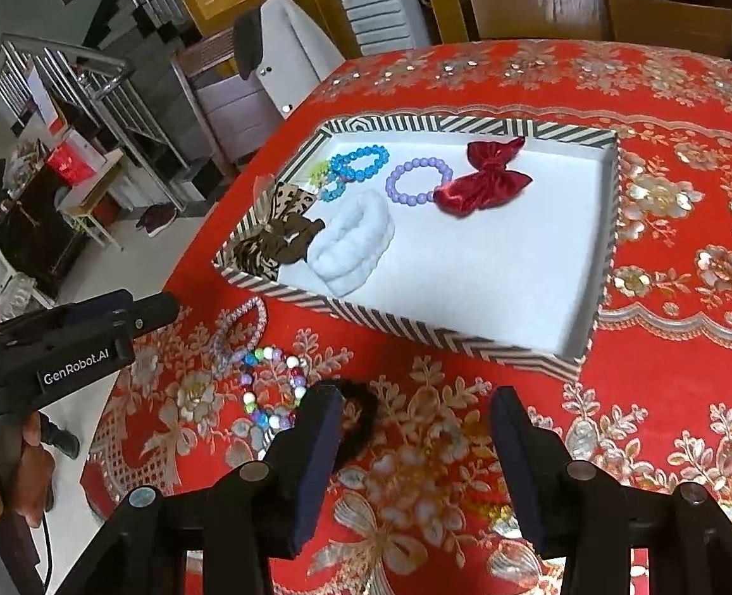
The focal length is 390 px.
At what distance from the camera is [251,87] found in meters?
0.922

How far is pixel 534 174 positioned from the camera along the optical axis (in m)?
0.319

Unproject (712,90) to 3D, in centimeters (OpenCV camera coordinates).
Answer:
(45.2, -28.3, 30.8)

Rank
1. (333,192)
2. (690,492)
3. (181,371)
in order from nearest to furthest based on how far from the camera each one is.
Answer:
(690,492)
(181,371)
(333,192)

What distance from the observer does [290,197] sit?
0.382 meters

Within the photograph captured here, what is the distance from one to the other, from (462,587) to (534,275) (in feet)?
0.706

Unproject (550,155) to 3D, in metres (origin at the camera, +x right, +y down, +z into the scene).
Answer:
(0.173, -0.137, 0.324)

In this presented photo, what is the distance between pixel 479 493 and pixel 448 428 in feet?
0.151

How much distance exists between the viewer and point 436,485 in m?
0.213

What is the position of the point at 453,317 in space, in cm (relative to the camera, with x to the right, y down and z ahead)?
(6.1, 1.4, 27.0)

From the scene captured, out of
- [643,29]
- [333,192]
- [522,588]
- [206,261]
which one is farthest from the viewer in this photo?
[643,29]

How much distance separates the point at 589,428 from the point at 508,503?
6.6cm

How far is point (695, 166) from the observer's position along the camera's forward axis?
0.855 feet

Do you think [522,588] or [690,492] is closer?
[690,492]

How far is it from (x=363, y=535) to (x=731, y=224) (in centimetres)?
37.5

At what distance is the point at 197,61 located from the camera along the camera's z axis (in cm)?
88.6

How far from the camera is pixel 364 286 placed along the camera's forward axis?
0.315 metres

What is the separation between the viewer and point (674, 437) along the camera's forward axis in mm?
167

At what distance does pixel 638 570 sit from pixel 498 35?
3.687ft

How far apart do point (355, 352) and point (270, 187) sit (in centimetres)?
20.5

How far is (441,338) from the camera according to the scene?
0.242 meters

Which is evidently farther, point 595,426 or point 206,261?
point 206,261

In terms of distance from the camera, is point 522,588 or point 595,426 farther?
point 595,426
